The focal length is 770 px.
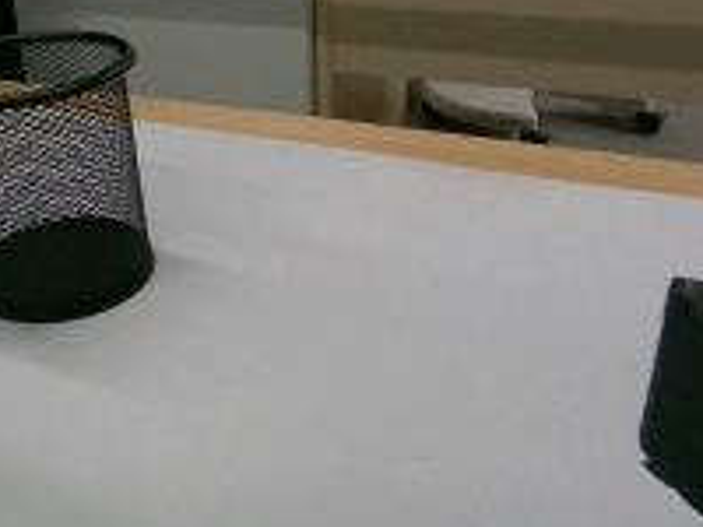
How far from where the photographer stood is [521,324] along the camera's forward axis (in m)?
0.308

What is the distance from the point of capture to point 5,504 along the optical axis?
0.720ft

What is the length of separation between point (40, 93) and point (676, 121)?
2141 mm

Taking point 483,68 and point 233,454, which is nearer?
point 233,454

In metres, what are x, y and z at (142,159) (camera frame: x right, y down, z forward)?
(-0.126, -0.063, 0.447)

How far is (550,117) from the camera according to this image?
2.123m

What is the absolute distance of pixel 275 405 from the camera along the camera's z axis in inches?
10.37

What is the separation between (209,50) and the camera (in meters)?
1.612

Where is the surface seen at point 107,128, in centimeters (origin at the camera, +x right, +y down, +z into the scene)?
(-9.4, -5.2, 28.3)

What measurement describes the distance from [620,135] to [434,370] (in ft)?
6.292

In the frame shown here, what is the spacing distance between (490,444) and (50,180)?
0.592 ft

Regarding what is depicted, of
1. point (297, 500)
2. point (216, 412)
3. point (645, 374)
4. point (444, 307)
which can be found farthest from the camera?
point (444, 307)

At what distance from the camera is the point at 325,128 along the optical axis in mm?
544

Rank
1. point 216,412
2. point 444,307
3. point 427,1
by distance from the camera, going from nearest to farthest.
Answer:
1. point 216,412
2. point 444,307
3. point 427,1

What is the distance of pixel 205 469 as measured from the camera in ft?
0.775

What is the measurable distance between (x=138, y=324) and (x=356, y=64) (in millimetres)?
1342

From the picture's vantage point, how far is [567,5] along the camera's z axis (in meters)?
1.380

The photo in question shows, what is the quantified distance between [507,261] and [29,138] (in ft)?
0.681

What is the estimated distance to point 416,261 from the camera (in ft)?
1.146

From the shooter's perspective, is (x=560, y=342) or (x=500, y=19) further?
(x=500, y=19)

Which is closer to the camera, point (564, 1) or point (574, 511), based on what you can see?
point (574, 511)

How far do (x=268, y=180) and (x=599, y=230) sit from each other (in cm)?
16.8

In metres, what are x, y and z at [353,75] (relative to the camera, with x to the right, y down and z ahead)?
(-0.002, -0.410, 1.686)
